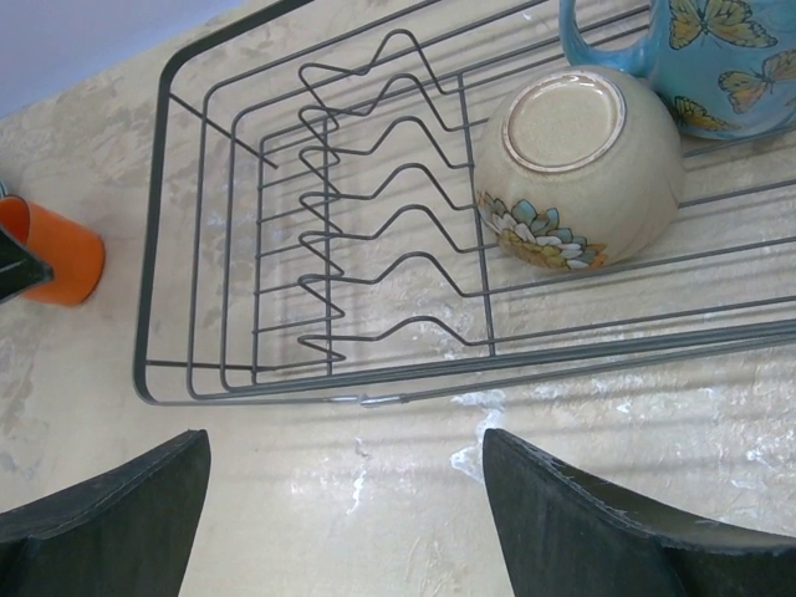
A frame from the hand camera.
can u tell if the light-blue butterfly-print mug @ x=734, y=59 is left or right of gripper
Hmm, right.

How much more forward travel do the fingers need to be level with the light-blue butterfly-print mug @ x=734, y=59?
16cm more.

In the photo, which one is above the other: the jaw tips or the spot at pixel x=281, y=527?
In the photo, the jaw tips are above the spot at pixel x=281, y=527.

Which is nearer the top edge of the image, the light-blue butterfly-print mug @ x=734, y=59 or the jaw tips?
The light-blue butterfly-print mug @ x=734, y=59 is closer to the top edge than the jaw tips.

